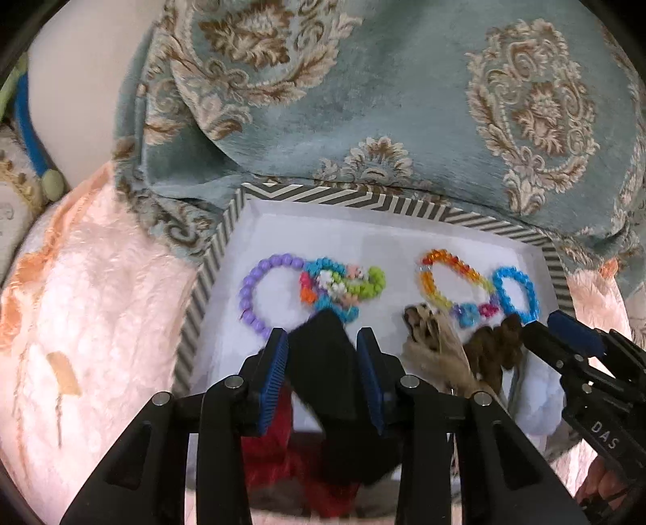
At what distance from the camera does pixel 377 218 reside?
20.8 centimetres

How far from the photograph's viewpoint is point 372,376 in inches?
3.29

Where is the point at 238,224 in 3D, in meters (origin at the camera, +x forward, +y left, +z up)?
(0.190, 0.069, 0.037)

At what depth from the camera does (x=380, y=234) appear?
206mm

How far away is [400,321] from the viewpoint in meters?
0.173

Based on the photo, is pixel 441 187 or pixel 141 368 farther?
pixel 441 187

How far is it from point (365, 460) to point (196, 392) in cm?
10.8

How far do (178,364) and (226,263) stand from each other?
82mm

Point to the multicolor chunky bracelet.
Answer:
(343, 285)

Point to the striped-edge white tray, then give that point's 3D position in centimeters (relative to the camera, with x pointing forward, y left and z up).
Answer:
(210, 275), at (15.8, 7.8, -0.3)

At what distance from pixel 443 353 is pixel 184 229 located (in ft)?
0.757

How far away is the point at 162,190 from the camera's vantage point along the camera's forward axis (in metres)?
0.204

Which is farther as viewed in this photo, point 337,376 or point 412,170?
point 412,170

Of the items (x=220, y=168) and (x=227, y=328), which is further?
(x=220, y=168)

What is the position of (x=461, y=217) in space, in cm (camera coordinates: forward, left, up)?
(19.8, -12.6, 4.8)

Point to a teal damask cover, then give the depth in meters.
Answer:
(363, 101), 0.175 meters

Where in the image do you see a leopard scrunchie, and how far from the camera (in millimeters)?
[428,327], 149 millimeters

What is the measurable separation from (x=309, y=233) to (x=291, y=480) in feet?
0.590

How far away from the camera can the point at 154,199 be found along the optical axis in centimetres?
20.4

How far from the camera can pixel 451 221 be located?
20.4cm

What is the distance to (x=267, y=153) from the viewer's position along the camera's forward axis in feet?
0.668
